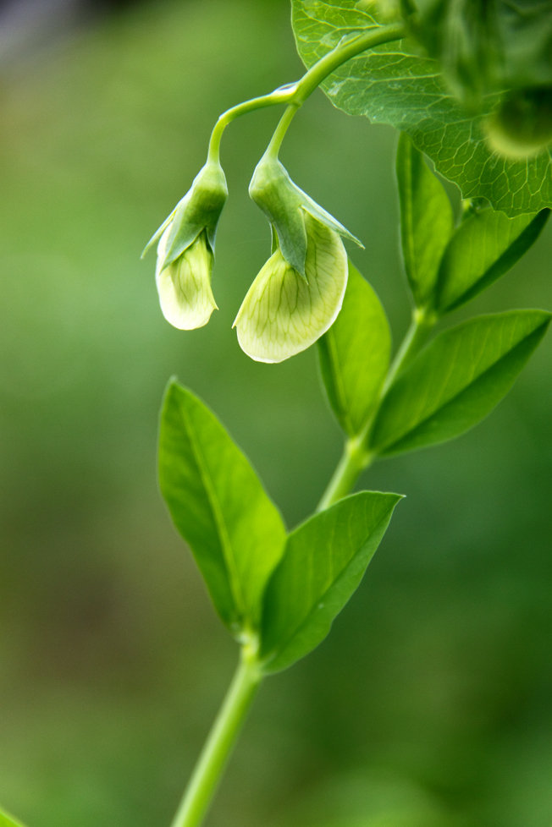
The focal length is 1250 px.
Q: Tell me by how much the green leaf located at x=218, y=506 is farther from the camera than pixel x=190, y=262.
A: 3.0 cm farther.
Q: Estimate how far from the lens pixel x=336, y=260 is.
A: Looks like 16.3 cm.
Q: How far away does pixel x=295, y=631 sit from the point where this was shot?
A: Roughly 19.1 cm from the viewpoint.
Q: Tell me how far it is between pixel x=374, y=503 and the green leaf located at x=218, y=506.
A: Somewhere around 3.1 cm.
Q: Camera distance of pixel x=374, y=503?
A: Close to 17.5 cm.
